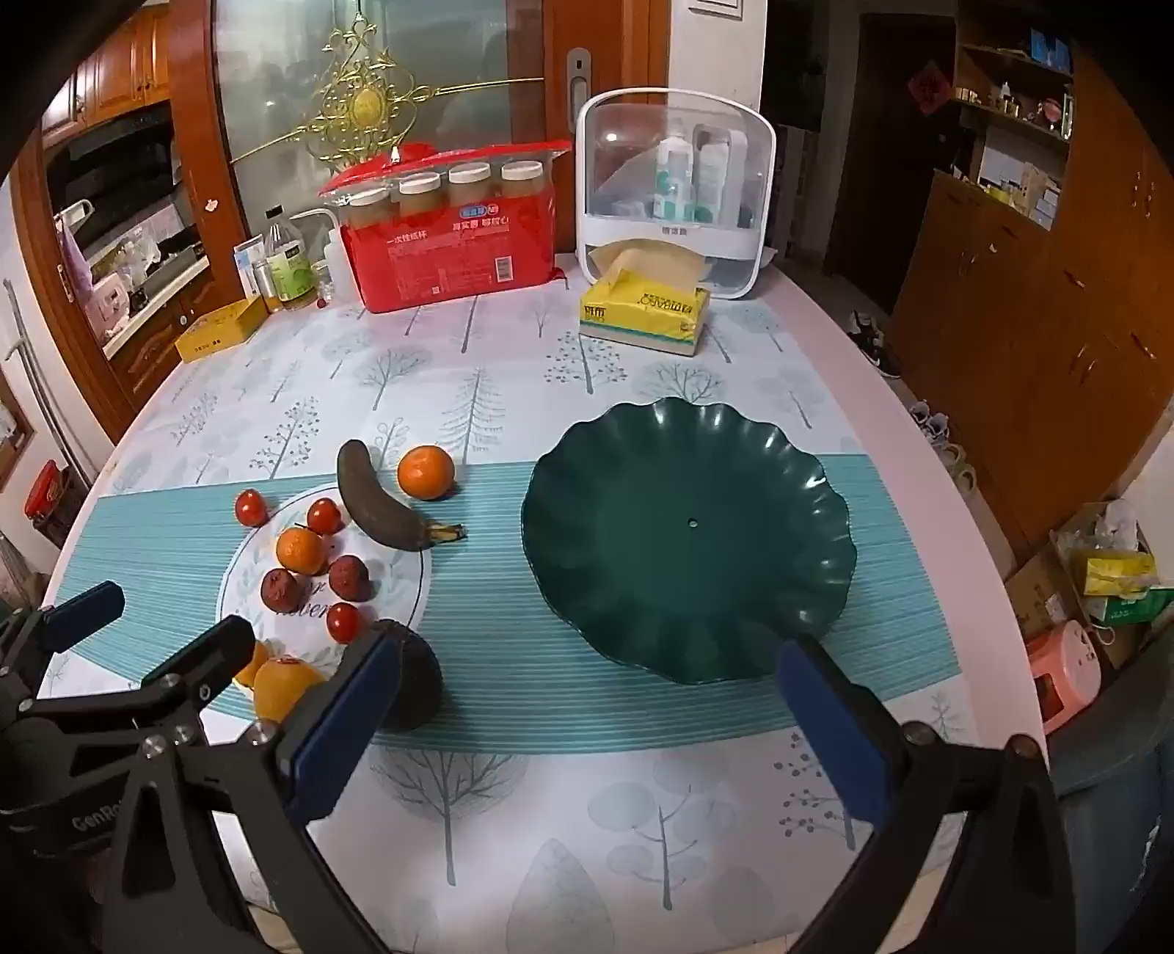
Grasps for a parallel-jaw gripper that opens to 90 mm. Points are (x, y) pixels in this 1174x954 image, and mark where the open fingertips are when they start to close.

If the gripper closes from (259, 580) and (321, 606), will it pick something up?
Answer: Yes

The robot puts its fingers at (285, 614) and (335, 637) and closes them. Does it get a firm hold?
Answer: No

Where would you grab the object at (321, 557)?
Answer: [[269, 623], [329, 536]]

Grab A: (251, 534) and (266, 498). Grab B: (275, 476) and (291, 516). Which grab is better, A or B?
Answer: A

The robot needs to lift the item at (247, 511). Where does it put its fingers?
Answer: [[236, 535], [275, 496]]

